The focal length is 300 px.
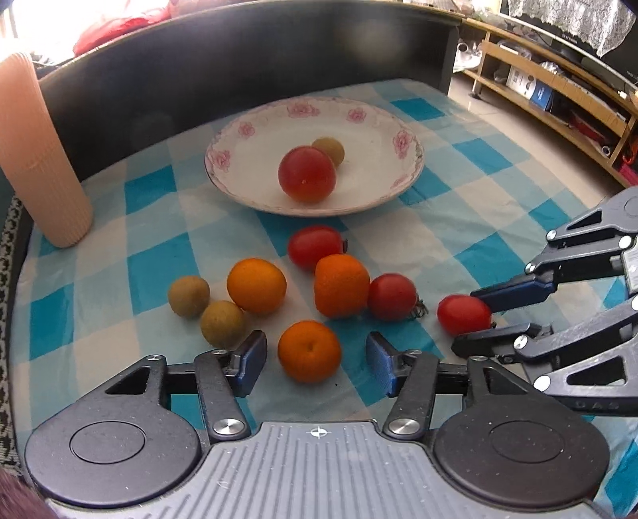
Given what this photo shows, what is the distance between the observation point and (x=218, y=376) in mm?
89

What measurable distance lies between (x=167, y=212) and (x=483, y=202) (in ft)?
0.93

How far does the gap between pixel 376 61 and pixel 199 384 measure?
1.434ft

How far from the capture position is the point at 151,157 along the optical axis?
28.4cm

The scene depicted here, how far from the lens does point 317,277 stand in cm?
16.2

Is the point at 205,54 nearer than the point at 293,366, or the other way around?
the point at 293,366

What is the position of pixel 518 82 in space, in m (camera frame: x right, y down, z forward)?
(0.893, -0.834, 0.906)

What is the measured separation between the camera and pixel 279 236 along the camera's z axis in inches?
8.48

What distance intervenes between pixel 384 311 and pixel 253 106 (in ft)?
0.99

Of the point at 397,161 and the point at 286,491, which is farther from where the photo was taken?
the point at 397,161

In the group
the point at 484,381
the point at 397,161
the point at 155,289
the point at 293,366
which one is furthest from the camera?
the point at 397,161

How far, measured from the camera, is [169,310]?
0.590ft

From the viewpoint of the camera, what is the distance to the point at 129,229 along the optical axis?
222 millimetres

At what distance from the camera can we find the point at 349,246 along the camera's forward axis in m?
0.21

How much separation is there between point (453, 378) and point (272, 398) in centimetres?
9.7

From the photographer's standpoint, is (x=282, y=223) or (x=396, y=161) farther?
(x=396, y=161)

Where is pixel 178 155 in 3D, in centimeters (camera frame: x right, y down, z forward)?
(-15.4, -12.6, 28.5)

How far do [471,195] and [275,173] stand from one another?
0.588 ft

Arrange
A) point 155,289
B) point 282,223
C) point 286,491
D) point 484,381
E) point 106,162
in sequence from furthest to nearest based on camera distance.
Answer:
1. point 106,162
2. point 282,223
3. point 155,289
4. point 484,381
5. point 286,491

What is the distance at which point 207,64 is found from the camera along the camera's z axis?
25.2 cm

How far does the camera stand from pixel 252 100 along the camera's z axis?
31.7cm

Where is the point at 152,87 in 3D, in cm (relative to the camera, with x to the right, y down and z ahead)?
(-17.8, -19.5, 24.0)

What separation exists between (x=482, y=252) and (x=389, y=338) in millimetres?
107
